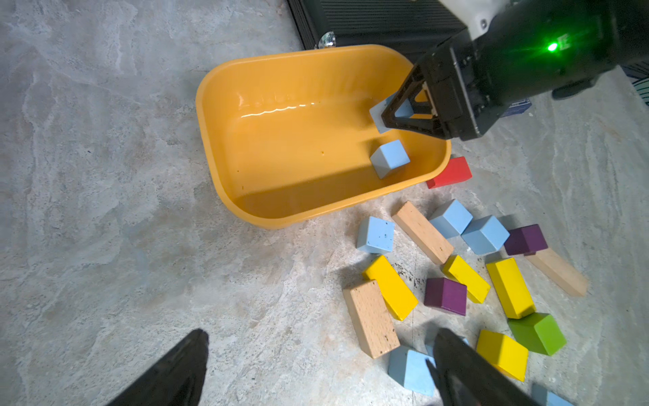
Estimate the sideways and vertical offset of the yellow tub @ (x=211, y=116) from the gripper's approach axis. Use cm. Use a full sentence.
To line the gripper up with the yellow tub @ (x=211, y=116) in its own frame, it should move 10.6 cm left and 6.1 cm up.
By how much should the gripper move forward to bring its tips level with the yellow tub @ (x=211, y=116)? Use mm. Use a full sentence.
In the gripper's forward direction, the gap from the tips to the yellow tub @ (x=211, y=116) measures 172 mm.
